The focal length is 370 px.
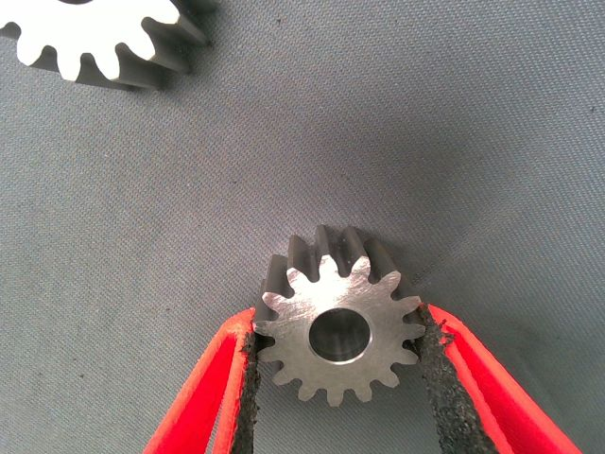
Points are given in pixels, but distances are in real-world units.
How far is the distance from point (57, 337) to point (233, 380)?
7.6 cm

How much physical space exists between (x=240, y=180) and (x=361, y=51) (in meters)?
0.045

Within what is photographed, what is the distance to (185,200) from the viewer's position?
0.329ft

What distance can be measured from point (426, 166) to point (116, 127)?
8.3 cm

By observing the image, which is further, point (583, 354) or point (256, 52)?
point (583, 354)

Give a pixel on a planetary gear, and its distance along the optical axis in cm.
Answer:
(338,321), 9.6 cm

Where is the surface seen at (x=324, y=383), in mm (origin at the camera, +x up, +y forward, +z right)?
(-37, 90, 5)

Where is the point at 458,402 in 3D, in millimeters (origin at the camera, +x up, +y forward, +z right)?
(-33, 70, 30)

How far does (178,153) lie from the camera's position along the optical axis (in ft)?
0.316

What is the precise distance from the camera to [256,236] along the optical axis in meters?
0.104

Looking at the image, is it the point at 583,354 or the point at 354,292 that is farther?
the point at 583,354

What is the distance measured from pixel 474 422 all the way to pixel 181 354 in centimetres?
8.6

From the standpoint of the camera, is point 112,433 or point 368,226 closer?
point 368,226

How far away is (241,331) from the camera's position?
0.273 ft

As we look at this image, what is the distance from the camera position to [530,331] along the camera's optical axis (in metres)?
0.114

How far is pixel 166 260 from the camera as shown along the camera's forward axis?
10.5 cm

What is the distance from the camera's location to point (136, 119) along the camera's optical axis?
9.4cm

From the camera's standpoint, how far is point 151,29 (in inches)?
2.76
